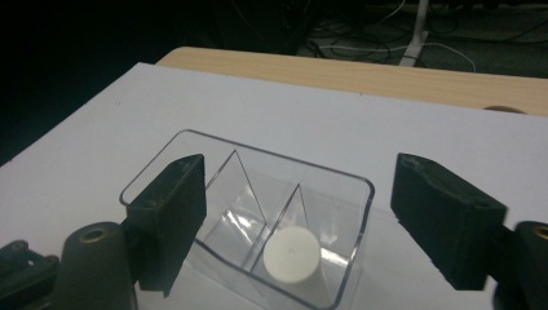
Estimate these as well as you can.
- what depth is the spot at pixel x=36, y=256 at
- It's 18 cm away.
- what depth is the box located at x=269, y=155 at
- It's 16 cm away.
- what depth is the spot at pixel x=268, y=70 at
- It's 45 cm away.
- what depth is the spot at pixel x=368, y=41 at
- It's 154 cm away.
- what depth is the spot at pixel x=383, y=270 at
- It's 20 cm away.
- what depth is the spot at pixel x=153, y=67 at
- It's 49 cm away.
